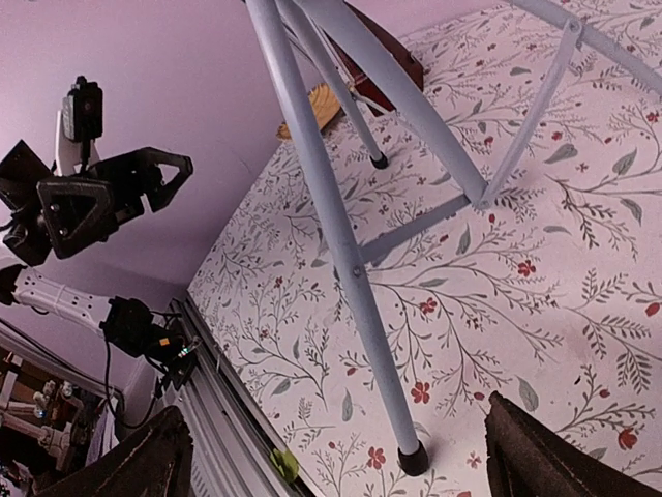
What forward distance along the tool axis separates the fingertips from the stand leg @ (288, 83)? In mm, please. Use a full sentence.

Projected onto the approach axis, the distance from the fingertips to the stand leg @ (288, 83) comes to 97 mm.

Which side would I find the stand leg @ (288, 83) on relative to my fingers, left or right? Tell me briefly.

Measured against the claw, the stand leg @ (288, 83) lies left.

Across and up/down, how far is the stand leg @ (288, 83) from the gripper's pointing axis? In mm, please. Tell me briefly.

Move 20 mm to the left and 91 mm up.

